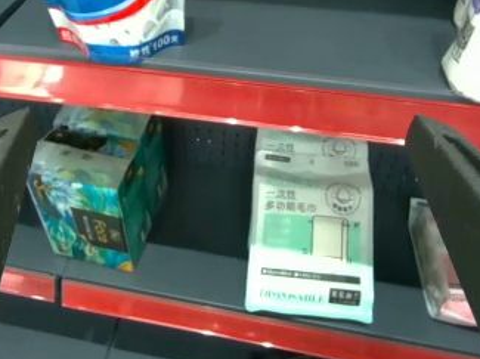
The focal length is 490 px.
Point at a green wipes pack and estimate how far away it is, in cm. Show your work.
Pixel: (312, 197)
Endpoints: (252, 223), (371, 231)
Apparent size = √((371 - 252)² + (231 - 223)²) = 119 px
Actual size ≈ 16.1 cm
Distance from the camera = focal length × actual size / apparent size = 490 × 16.1 / 119 = 66.3 cm
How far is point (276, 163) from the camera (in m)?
0.70
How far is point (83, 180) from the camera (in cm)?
57.5
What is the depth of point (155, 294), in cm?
65.7
